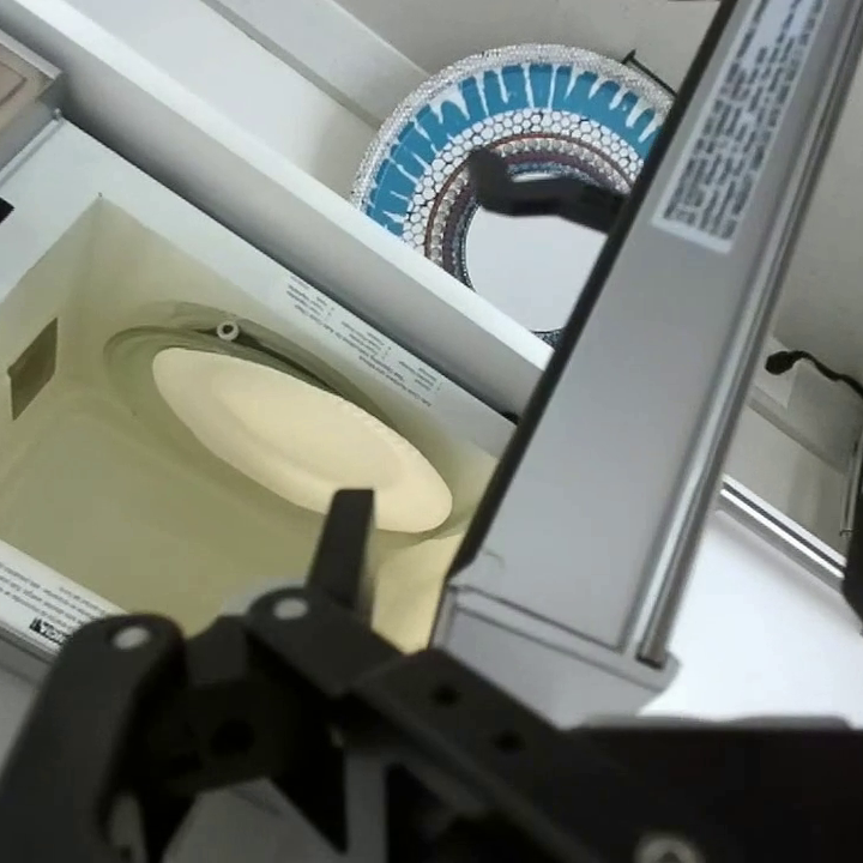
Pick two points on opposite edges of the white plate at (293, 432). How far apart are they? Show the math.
Physical size ≈ 22.8 cm
Edge pixels: (151, 367), (447, 515)
Size in pixels = √((447 − 151)² + (515 − 367)²) = 331 px
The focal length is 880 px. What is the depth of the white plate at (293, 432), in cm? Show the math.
Depth = focal length × physical size ÷ size in pixels = 880 × 22.8 ÷ 331 = 60.6 cm
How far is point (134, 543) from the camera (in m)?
0.764
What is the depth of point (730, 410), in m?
0.153
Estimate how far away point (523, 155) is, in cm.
93.5
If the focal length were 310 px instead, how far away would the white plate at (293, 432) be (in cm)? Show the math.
Depth = focal length × physical size ÷ size in pixels = 310 × 22.8 ÷ 331 = 21.4 cm
